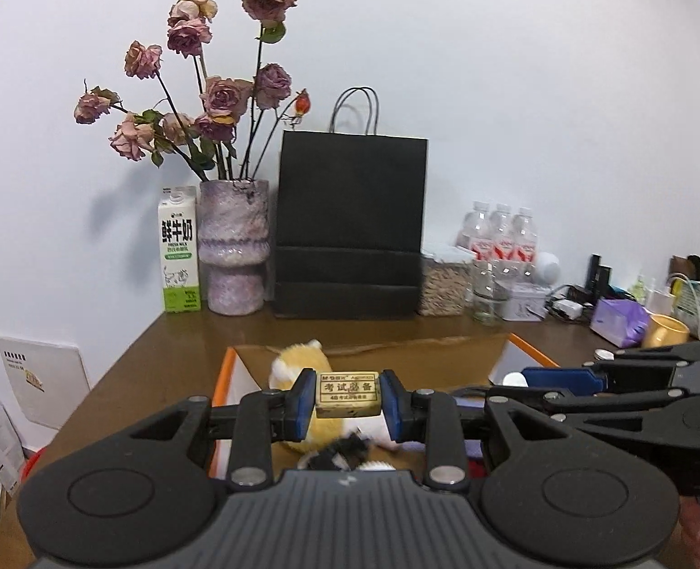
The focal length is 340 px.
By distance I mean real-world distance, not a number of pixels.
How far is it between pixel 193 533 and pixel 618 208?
1.11m

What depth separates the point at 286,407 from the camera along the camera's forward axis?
10.4cm

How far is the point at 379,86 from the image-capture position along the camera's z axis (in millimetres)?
610

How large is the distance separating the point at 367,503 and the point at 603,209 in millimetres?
1017

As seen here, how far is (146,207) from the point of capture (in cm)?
62.4

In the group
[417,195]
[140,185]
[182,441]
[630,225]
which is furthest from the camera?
[630,225]

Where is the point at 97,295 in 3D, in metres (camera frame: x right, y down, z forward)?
(-0.614, 0.022, 0.657)

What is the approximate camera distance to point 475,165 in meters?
0.68

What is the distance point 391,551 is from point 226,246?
561 millimetres

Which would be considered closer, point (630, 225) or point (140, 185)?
point (140, 185)

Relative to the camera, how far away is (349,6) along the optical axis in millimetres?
546

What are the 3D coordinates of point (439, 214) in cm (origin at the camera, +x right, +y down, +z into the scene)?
(19.1, -15.1, 70.0)

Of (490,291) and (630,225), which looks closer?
(490,291)

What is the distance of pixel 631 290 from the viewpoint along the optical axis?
78.3 cm

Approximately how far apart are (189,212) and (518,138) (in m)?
0.72

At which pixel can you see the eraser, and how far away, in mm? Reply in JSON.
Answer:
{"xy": [348, 394], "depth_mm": 131}

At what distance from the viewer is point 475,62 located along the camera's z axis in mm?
607

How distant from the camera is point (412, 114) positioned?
24.94 inches
